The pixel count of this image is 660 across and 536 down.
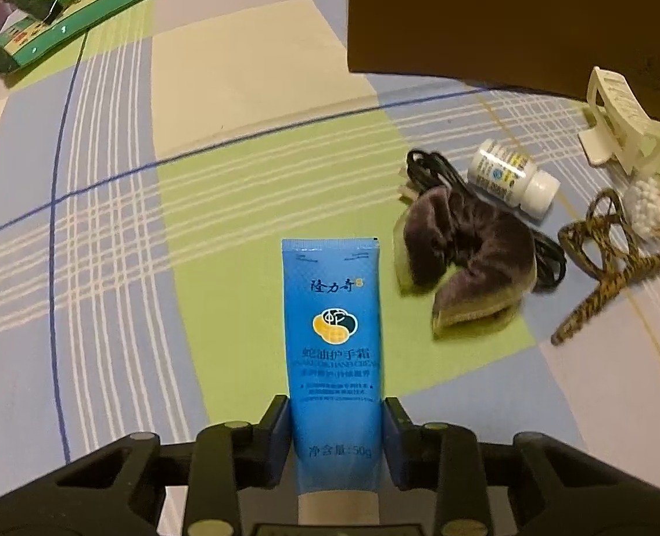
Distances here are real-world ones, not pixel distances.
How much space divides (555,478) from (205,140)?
0.242 metres

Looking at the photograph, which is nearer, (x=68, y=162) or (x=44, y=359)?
(x=44, y=359)

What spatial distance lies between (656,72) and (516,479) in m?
0.317

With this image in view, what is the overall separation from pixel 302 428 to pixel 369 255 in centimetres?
5.8

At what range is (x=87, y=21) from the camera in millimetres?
324

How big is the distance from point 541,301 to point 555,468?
0.126 meters

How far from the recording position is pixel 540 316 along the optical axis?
0.184m

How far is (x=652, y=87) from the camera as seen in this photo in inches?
9.55

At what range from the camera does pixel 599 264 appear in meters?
0.199

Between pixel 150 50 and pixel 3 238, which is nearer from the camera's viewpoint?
pixel 3 238

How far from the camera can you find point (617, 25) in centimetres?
20.6

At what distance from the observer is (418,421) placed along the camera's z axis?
16.1 cm

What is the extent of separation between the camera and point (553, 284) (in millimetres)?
184

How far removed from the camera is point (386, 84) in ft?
0.885

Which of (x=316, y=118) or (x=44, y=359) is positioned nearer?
(x=44, y=359)

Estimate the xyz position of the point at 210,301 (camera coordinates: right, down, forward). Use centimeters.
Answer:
(-5.5, 1.5, 19.2)

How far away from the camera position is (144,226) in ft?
0.701

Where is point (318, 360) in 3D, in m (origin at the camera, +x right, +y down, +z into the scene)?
(-0.004, 0.029, 0.131)

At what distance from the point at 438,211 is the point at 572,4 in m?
0.183

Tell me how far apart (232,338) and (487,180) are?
0.146 metres

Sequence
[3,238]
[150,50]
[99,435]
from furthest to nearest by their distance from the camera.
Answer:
[150,50] → [3,238] → [99,435]

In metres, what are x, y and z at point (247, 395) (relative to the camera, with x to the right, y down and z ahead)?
(-0.034, 0.051, 0.168)

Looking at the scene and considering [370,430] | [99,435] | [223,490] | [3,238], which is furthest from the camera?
[3,238]
